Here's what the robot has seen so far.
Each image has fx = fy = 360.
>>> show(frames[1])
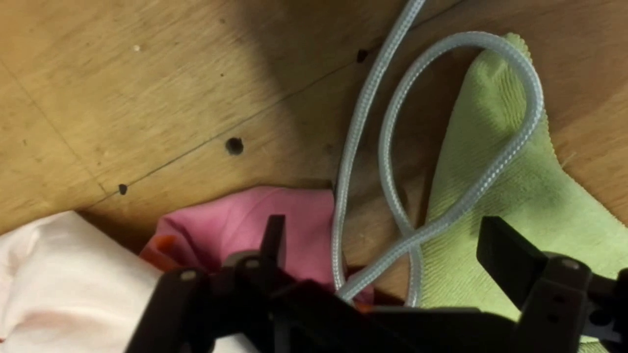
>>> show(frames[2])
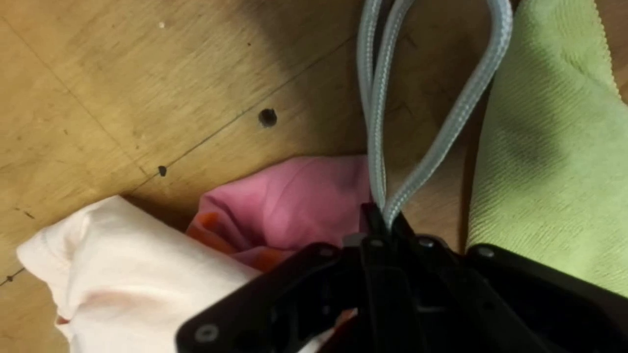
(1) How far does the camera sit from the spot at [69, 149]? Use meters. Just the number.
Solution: 0.204
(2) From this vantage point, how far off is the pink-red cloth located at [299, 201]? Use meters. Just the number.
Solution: 0.184
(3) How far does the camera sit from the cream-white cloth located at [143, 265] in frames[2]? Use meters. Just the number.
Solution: 0.174
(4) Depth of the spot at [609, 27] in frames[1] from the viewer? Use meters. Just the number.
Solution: 0.156
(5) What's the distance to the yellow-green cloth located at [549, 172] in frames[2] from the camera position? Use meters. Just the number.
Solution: 0.155
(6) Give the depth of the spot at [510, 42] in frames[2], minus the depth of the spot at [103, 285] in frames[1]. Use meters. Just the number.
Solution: -0.025
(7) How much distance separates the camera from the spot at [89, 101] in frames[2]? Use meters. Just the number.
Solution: 0.190
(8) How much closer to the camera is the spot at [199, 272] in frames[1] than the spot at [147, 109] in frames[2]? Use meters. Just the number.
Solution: 0.080
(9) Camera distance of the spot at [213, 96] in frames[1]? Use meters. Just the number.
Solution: 0.179
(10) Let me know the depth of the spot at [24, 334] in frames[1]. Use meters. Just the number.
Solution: 0.172
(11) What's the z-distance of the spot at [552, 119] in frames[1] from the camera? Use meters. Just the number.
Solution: 0.172
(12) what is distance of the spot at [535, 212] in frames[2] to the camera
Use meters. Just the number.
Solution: 0.166
